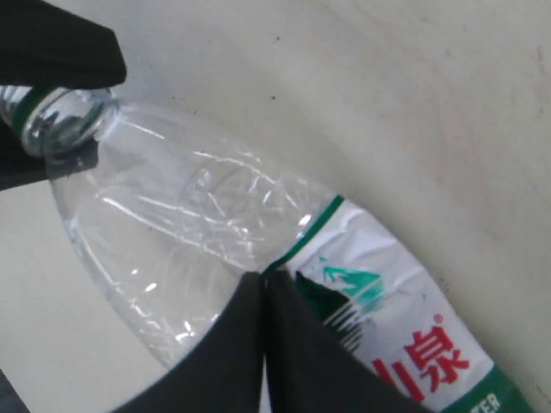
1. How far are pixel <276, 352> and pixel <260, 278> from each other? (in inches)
1.1 in
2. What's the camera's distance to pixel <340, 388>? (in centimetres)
6.7 cm
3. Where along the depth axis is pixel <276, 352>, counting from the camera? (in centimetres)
8.4 cm
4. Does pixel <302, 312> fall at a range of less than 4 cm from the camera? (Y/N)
N
